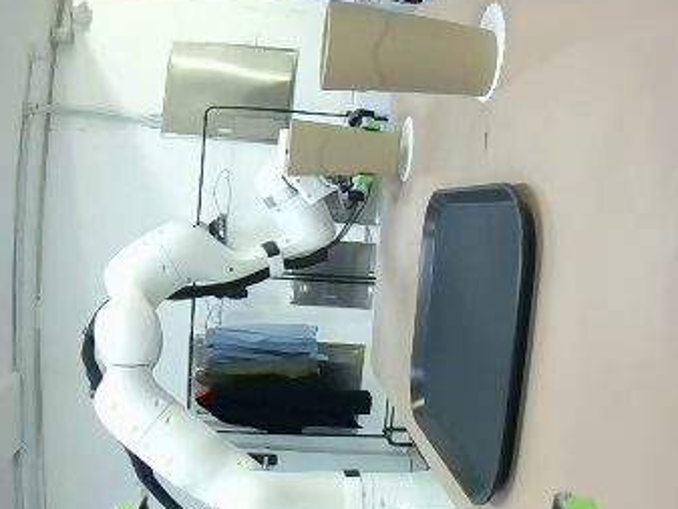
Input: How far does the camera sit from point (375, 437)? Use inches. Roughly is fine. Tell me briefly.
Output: Measured from the camera, point (375, 437) is 171 inches away.
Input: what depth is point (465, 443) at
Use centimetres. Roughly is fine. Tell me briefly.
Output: The estimated depth of point (465, 443) from the camera is 64 centimetres.
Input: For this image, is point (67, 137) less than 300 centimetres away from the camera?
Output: no
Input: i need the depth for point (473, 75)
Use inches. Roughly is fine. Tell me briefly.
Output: The range from the camera to point (473, 75) is 26 inches.
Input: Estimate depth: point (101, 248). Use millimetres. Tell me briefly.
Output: From the lens, point (101, 248) is about 4272 millimetres away.
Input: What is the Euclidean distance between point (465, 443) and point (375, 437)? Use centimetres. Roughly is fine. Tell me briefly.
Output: Measured in 3D, the distance from point (465, 443) to point (375, 437) is 383 centimetres.
